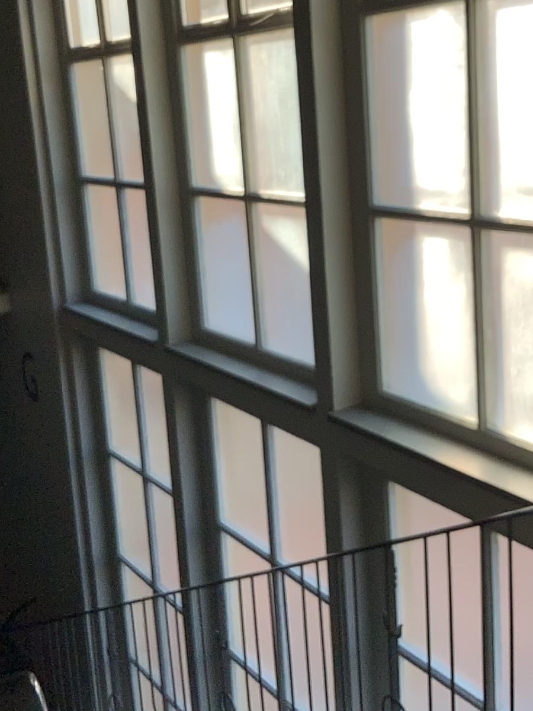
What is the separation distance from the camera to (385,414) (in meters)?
4.21

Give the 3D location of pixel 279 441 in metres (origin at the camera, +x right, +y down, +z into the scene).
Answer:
(0.06, 0.42, 4.76)

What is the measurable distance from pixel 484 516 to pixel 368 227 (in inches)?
51.4

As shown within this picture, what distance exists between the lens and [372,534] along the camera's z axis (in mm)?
4498

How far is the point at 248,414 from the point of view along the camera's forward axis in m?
4.90

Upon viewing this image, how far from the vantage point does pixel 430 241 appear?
3.87 m

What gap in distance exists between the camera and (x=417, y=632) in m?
4.41

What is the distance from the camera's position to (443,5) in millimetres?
3502

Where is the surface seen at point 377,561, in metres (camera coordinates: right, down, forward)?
(0.51, 0.95, 4.53)

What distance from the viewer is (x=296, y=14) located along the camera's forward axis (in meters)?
3.94

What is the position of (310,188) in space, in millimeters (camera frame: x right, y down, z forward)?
(190, -721, 4078)

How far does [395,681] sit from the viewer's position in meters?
4.60

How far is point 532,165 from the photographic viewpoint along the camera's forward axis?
327cm
